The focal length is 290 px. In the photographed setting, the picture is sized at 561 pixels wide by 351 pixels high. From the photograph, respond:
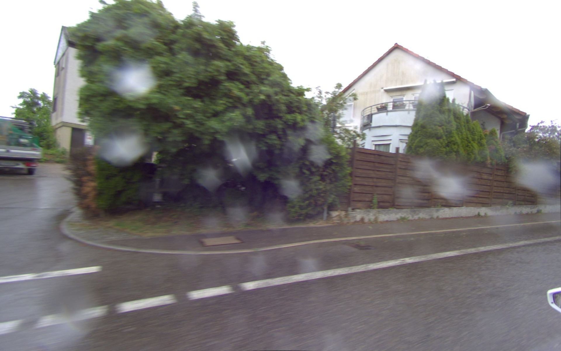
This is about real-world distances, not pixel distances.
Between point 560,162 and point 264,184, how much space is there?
1483 cm

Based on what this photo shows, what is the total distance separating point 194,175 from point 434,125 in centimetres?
846

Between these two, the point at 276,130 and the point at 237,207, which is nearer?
the point at 276,130

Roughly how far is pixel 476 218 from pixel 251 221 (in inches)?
327

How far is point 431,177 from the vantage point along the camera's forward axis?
10.4m

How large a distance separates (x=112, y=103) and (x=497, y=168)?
14374 millimetres

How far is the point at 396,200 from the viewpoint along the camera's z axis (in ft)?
31.4

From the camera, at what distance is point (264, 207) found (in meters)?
8.37

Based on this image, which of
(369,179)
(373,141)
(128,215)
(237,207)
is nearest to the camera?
(128,215)

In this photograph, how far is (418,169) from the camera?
33.1 ft

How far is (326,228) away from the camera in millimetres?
7845

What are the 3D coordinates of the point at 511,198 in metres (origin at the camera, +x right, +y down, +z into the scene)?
(10.25, 0.90, 12.91)

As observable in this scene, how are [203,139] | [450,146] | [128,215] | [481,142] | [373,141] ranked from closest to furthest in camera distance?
1. [203,139]
2. [128,215]
3. [450,146]
4. [481,142]
5. [373,141]

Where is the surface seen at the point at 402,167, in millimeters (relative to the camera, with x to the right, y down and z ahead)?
(4024, -316, 9664)

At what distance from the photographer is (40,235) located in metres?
5.73

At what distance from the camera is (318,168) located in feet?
25.4

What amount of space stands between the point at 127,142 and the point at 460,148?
10.9 m

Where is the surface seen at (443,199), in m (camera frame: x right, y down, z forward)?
(6.03, 0.81, 10.79)

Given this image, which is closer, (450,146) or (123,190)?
(123,190)

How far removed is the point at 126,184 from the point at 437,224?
877cm

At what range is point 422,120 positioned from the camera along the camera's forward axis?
34.4 feet

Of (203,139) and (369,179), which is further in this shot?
(369,179)

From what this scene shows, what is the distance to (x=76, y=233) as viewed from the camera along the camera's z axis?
620 cm
